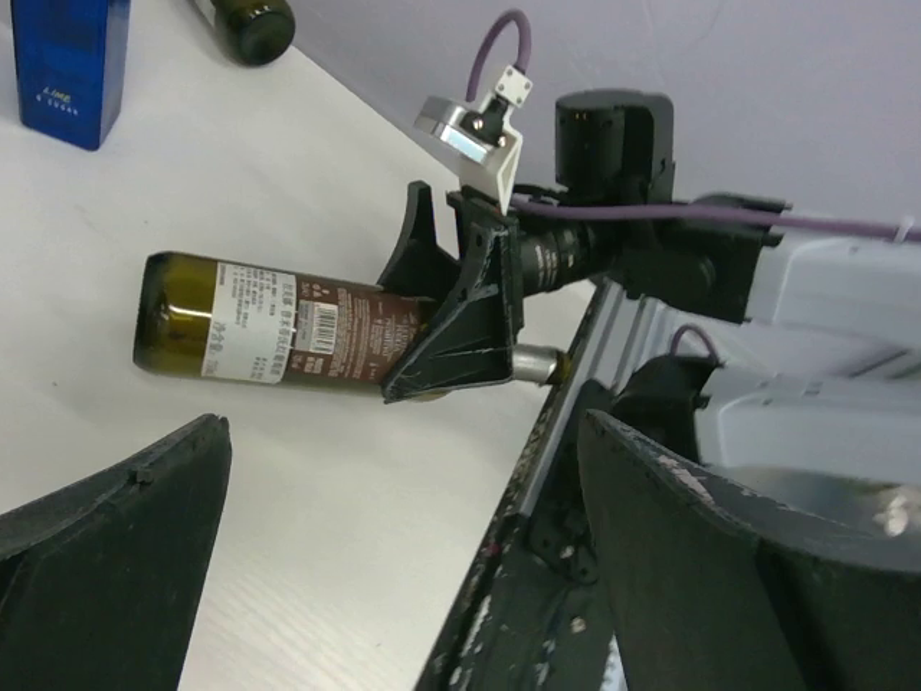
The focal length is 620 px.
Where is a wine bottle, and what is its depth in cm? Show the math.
Pixel: (241, 323)
Edges: (138, 309), (408, 347)
Span in pixels = √((408 - 138)² + (347 - 309)²) = 273 px
True span ≈ 15.2 cm
Distance = focal length · true span / span in pixels = 620 · 15.2 / 273 = 34.5 cm
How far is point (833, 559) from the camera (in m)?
0.063
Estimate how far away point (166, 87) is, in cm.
56.9
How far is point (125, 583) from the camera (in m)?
0.093
